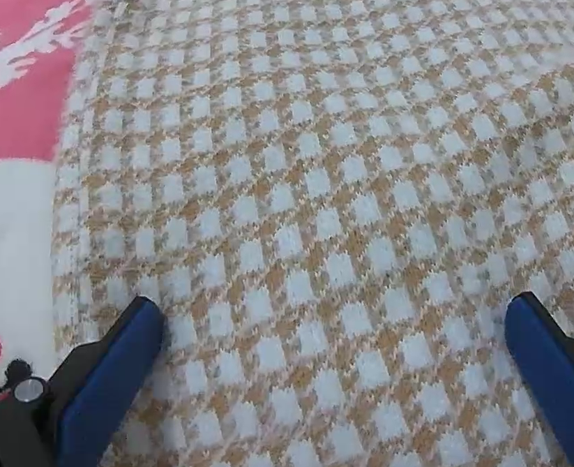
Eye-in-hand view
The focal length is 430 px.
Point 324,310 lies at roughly 4 inches from the camera.
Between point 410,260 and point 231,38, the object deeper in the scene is point 231,38.
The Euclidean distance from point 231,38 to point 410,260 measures 4 inches.
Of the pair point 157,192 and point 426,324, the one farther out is point 157,192.
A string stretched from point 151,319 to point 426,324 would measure 3 inches.
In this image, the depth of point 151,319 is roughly 4 inches.
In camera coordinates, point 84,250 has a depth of 4 inches.
